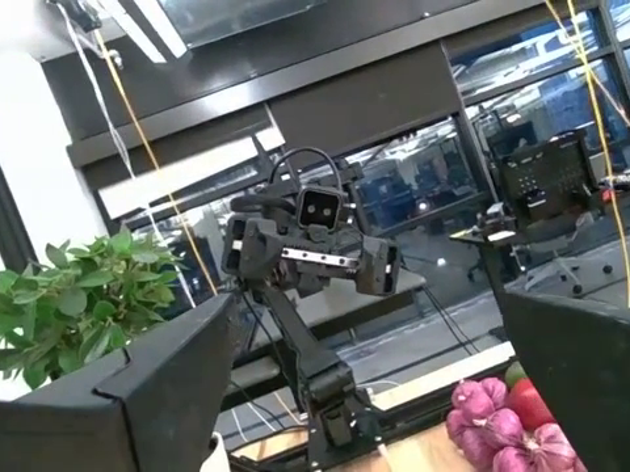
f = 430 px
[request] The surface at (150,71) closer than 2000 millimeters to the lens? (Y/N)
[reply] N
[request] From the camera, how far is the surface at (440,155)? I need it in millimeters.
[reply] Depth: 3766 millimeters.
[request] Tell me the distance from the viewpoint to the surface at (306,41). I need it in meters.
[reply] Maybe 3.540 meters.
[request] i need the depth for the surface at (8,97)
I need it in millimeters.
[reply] Its depth is about 3063 millimeters.
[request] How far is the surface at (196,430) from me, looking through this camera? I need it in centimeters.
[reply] Roughly 7.9 centimeters from the viewpoint.
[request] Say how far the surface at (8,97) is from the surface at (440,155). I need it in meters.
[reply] 3.383 meters or so.
